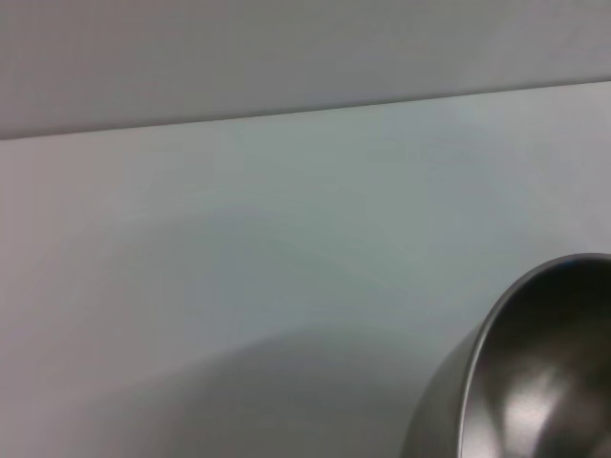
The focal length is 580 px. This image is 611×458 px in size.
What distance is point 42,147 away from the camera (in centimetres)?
34.3

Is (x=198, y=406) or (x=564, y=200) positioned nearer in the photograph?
(x=198, y=406)

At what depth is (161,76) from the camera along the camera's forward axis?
0.35 m

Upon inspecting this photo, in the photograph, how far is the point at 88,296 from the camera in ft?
0.98

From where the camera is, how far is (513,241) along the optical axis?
411 millimetres

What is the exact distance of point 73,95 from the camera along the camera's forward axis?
33.8 cm

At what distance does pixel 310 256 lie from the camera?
35.5 cm

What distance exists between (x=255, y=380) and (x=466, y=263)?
0.17 meters

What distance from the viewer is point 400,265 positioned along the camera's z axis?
371mm

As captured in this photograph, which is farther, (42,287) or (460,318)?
(460,318)

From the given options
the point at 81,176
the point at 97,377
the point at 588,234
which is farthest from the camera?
the point at 588,234

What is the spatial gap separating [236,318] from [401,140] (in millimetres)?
204

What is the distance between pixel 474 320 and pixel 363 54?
19.4 centimetres

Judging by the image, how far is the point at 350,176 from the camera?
1.327 feet

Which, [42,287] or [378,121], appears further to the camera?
[378,121]

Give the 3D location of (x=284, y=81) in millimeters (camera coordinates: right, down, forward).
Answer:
(-10, -103, 398)

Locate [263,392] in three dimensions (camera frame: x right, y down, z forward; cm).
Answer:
(-1.8, 8.2, 29.7)

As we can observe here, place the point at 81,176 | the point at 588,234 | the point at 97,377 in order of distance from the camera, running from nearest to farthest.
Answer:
1. the point at 97,377
2. the point at 81,176
3. the point at 588,234

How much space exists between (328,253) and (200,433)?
0.441 feet

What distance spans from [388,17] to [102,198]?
216mm

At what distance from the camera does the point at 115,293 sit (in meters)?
0.30

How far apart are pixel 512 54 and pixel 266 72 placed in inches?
8.50

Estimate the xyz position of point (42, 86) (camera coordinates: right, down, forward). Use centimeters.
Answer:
(-14.2, -8.1, 32.5)
